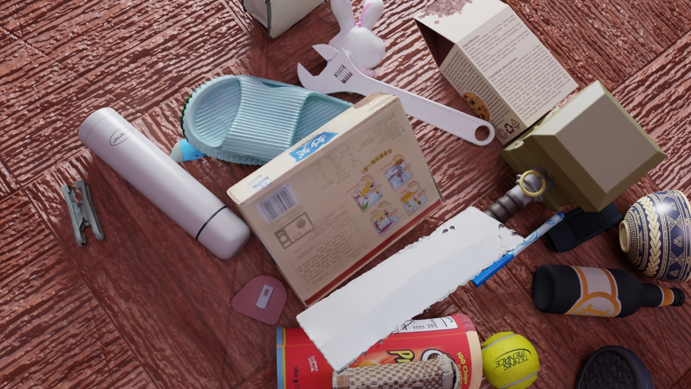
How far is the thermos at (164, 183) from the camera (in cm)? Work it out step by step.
Opposite edges: (87, 117), (241, 248)
Physical span across the line of sight ~ 23.4 cm
Span in the image = sqrt((241 - 87)**2 + (248 - 117)**2) = 202 px
Focal length ~ 500 px
Distance from the camera = focal length * physical span / span in the image = 500 * 23.4 / 202 = 57.9 cm
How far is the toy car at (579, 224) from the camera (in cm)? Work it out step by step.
Opposite edges: (547, 242), (616, 206)
Physical span across the line of sight ~ 10.1 cm
Span in the image = sqrt((616 - 547)**2 + (242 - 206)**2) = 78 px
Distance from the camera = focal length * physical span / span in the image = 500 * 10.1 / 78 = 64.7 cm
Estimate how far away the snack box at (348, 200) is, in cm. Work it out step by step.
Opposite edges: (262, 245), (417, 141)
Physical span across the line of sight ~ 21.1 cm
Span in the image = sqrt((417 - 262)**2 + (245 - 141)**2) = 187 px
Distance from the camera = focal length * physical span / span in the image = 500 * 21.1 / 187 = 56.4 cm
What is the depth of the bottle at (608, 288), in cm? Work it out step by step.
Opposite edges: (531, 287), (684, 298)
Physical span across the line of sight ~ 18.9 cm
Span in the image = sqrt((684 - 531)**2 + (298 - 287)**2) = 153 px
Distance from the camera = focal length * physical span / span in the image = 500 * 18.9 / 153 = 61.8 cm
